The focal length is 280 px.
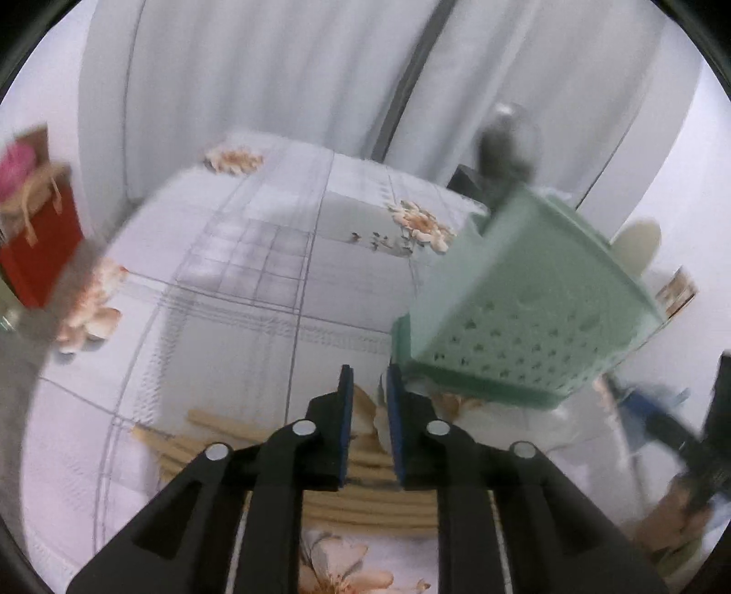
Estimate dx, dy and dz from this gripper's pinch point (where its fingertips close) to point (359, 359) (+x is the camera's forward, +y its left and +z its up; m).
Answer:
(0.053, 0.003, 0.001)

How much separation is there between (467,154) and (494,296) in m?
0.988

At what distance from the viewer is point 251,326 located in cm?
17.1

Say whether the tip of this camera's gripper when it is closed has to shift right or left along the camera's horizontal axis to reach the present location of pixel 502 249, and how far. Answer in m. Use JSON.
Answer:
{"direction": "right", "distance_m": 0.058}

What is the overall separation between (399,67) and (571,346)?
0.840m

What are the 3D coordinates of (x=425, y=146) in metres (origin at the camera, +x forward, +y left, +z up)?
(0.755, -0.187, 0.501)

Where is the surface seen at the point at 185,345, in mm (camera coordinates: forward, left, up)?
(144, 108, -23)

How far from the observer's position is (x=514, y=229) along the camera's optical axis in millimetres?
99

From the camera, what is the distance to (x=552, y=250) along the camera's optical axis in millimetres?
102

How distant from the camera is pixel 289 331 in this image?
0.179 metres

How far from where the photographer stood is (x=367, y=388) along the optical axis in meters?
0.171

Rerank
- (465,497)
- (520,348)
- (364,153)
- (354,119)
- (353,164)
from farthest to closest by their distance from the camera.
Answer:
(364,153) → (354,119) → (353,164) → (520,348) → (465,497)

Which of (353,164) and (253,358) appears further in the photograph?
(353,164)

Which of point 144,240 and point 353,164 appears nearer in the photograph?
point 144,240

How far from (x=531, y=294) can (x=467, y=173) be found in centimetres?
91.6

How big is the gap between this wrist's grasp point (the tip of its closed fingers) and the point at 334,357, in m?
0.052

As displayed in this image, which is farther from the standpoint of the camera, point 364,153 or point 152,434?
point 364,153

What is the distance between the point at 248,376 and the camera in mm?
149

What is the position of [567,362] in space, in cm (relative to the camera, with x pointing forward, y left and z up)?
(16.2, -14.7, -3.9)

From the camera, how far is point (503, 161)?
0.087 m

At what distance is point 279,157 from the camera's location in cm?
34.8

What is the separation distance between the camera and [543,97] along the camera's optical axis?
0.654 m

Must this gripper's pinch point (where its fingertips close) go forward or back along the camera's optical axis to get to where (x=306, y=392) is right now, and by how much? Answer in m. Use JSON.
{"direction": "forward", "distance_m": 0.026}

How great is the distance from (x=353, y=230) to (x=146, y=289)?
202 millimetres

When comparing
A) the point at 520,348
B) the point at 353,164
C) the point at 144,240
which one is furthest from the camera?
the point at 353,164

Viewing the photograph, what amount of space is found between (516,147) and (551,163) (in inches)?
46.96

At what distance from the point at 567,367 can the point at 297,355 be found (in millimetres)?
193
